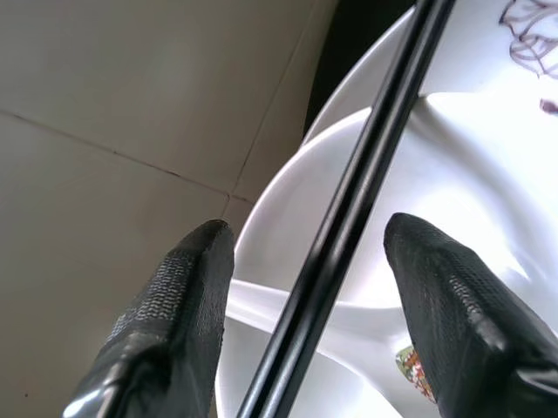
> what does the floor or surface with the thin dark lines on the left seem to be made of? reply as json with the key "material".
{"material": "tile"}
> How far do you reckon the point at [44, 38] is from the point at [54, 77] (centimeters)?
1.9 cm
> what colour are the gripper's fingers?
the gripper's fingers are black.
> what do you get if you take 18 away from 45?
taking 18 away from 45 leaves 27.
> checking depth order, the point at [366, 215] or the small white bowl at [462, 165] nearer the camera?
the point at [366, 215]
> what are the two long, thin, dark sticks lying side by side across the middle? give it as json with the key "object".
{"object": "chopsticks"}
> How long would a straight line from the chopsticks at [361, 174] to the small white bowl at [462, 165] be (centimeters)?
5.7 cm
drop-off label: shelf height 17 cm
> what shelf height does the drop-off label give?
the label gives a shelf height of 17 cm.
